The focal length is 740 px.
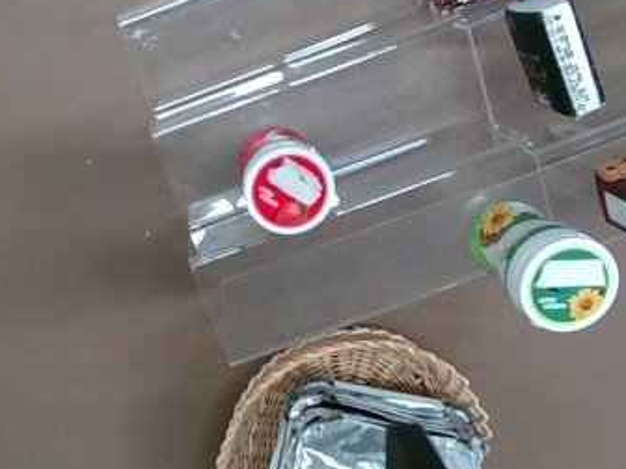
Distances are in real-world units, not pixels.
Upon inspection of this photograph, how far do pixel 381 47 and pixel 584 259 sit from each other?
25.7 centimetres

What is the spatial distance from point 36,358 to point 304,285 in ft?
0.863

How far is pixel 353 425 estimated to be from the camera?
586 mm

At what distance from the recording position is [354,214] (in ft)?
1.973

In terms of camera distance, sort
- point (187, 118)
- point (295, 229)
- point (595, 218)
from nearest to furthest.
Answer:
point (295, 229), point (595, 218), point (187, 118)

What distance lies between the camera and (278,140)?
44.6 cm

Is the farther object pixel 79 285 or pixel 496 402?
pixel 496 402

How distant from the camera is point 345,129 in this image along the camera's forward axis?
58.9 cm

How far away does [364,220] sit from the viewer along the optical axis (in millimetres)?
601

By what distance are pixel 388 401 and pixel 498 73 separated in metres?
0.271

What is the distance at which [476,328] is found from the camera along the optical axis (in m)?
0.661

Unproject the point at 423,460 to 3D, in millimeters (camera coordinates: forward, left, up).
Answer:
(129, -18, -37)

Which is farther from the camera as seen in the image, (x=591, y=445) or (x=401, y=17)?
(x=591, y=445)

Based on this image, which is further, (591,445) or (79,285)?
(591,445)

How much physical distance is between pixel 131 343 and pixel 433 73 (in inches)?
13.12

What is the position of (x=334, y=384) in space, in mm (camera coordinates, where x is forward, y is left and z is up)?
(608, -16, -120)

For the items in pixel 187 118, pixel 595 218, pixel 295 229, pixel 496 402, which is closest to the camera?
pixel 295 229

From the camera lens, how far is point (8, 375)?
2.029ft

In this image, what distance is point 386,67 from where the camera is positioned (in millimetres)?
576

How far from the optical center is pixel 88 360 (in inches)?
24.50

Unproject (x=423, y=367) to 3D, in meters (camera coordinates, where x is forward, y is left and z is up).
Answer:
(0.637, -0.090, -0.109)

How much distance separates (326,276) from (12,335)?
0.940ft

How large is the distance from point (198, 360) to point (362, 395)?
143 millimetres
